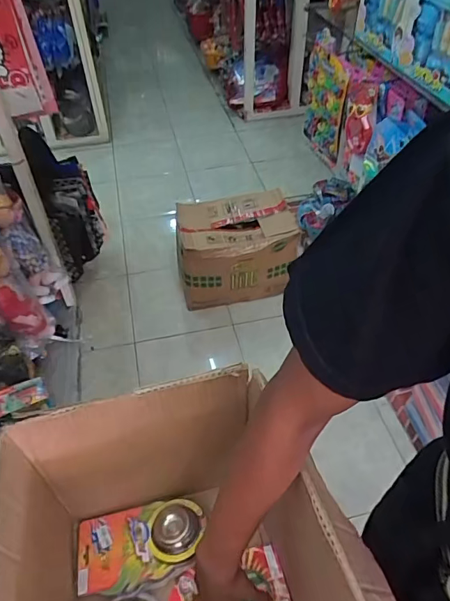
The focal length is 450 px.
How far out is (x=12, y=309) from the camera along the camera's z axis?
1223mm

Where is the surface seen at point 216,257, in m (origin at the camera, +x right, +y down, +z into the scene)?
(-0.031, -0.153, 1.614)

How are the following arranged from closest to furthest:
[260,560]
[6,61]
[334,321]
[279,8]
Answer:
1. [334,321]
2. [260,560]
3. [6,61]
4. [279,8]

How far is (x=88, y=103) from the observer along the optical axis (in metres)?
2.611

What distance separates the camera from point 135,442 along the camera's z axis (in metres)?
0.565

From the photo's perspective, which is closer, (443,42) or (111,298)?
(443,42)

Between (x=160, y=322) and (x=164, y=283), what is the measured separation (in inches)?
9.06

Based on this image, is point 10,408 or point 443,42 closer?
point 443,42

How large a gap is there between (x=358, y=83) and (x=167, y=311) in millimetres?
1039

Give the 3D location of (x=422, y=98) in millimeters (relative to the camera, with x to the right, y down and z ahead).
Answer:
(571, -583, 1306)

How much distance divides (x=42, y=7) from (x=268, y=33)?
115.7 cm

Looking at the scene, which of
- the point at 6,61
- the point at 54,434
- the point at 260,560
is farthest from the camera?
the point at 6,61

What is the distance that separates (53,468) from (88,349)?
1136 mm

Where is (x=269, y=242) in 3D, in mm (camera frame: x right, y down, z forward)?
(159, -209, 1620)

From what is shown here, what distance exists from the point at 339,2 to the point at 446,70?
643mm

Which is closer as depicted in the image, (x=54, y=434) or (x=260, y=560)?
(x=54, y=434)

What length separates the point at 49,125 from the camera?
2.413 m

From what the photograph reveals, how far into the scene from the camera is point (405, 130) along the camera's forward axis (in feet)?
4.146

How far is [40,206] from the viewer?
1.498m

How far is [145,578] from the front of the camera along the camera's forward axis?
1.993 feet

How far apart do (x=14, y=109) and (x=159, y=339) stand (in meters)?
0.896

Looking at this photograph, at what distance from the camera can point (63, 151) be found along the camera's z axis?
8.508ft

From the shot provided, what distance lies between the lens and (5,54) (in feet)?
4.011
